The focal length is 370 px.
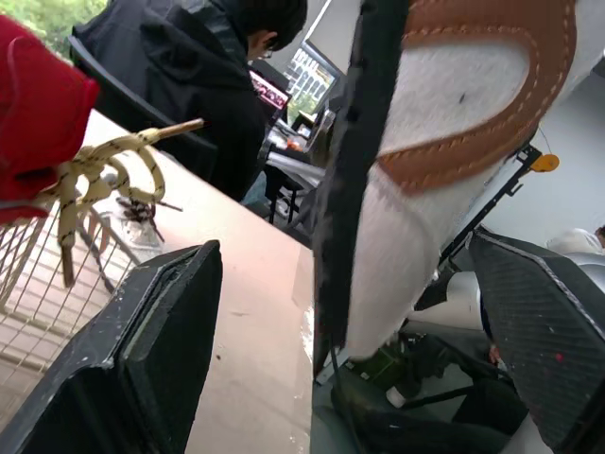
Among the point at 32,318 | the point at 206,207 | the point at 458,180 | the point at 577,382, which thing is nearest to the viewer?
the point at 577,382

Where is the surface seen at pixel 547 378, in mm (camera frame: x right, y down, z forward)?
(45, 29, 70)

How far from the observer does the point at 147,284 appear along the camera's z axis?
72 millimetres

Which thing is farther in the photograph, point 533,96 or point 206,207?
point 206,207

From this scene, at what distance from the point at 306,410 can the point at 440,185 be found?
13.98 inches

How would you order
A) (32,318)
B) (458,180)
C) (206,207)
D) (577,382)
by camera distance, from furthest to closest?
(206,207) > (32,318) > (458,180) > (577,382)

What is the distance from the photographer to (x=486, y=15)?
3.09 inches

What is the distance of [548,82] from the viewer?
0.278ft

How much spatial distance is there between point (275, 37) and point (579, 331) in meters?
1.020

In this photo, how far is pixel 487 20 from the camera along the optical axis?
0.078 meters

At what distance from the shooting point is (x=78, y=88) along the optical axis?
0.394 ft

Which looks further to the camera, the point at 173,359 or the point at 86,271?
the point at 86,271

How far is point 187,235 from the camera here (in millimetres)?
501

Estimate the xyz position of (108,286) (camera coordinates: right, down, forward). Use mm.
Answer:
(-188, 59, 346)

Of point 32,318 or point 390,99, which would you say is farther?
point 32,318

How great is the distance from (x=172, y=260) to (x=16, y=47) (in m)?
0.077

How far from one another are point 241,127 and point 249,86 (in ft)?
0.300

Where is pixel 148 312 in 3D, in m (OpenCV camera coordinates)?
(-0.029, 0.016, 0.066)

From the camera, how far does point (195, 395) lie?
0.256 ft

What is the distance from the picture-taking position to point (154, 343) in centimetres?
6.1

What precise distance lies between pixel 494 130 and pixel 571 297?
40mm

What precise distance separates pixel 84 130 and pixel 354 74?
0.100 metres

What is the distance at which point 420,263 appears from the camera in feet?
0.318
